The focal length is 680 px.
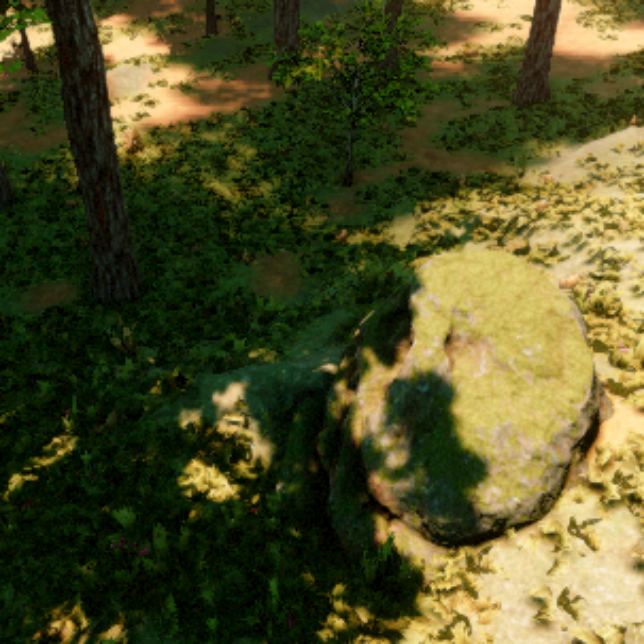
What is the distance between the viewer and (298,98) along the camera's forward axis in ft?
81.3

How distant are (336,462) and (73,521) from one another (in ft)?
12.2

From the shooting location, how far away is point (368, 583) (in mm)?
7536

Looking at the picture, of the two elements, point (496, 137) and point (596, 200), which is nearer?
point (596, 200)

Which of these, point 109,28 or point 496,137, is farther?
point 109,28

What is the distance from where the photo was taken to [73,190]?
1973cm

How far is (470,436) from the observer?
7653 mm

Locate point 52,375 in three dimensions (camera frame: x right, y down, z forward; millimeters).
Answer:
(-5221, 1003, 12571)

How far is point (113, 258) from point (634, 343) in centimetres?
1049

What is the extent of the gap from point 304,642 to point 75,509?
3930mm

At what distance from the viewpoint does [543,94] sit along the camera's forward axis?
2317cm

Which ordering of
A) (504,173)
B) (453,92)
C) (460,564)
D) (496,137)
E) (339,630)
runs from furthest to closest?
(453,92)
(496,137)
(504,173)
(460,564)
(339,630)

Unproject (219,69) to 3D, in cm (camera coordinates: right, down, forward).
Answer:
(-421, -1031, 2649)

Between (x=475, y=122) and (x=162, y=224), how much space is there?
11.0 m

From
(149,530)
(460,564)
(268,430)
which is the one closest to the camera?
(460,564)

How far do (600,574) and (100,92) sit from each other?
11487 mm

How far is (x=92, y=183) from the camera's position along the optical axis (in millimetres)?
13942

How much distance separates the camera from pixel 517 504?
7447mm

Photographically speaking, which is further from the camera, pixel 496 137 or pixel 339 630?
pixel 496 137

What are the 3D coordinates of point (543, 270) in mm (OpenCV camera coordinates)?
(4134, -1055, 13827)

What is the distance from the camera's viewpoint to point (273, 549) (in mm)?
8003

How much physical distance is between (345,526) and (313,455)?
1.11 metres

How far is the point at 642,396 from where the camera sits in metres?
8.48
